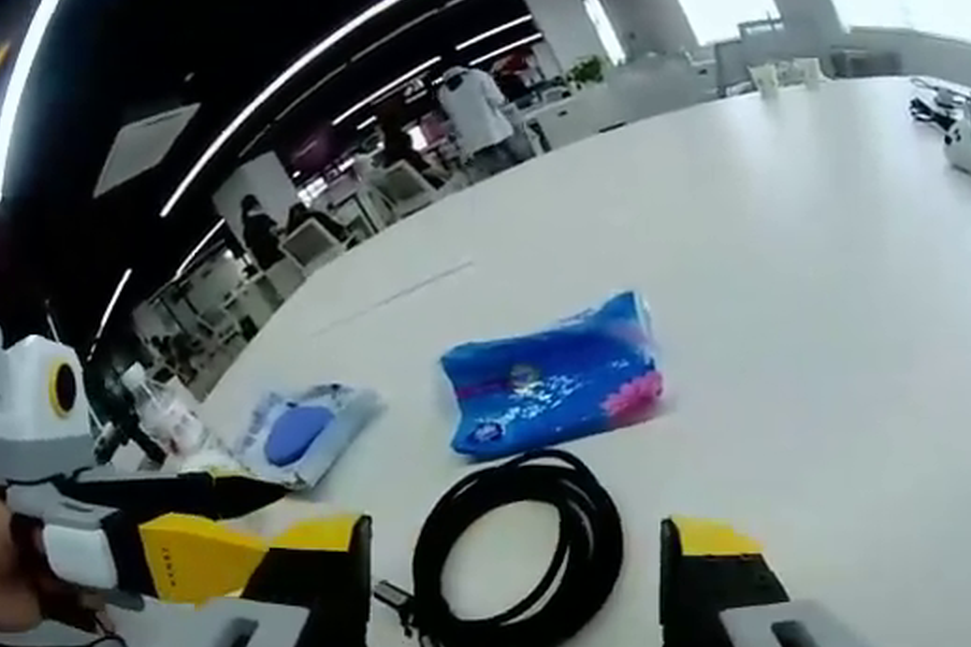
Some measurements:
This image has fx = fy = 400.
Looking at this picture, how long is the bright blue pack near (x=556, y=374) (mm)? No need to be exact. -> 128 mm
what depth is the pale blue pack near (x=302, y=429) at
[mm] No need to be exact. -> 342 mm
